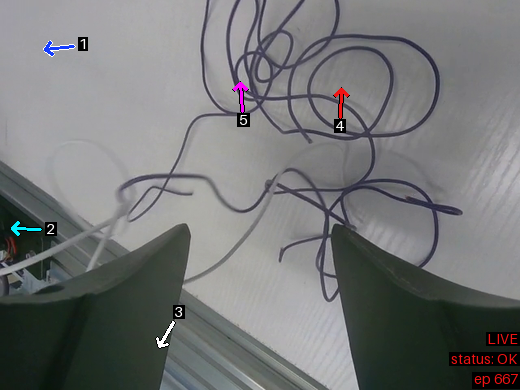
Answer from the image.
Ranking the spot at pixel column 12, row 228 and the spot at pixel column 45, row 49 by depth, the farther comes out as the spot at pixel column 12, row 228.
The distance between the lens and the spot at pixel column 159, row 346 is 11 cm.
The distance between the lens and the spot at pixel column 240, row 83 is 21 cm.
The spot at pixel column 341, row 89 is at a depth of 18 cm.
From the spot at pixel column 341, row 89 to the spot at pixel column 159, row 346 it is 16 cm.
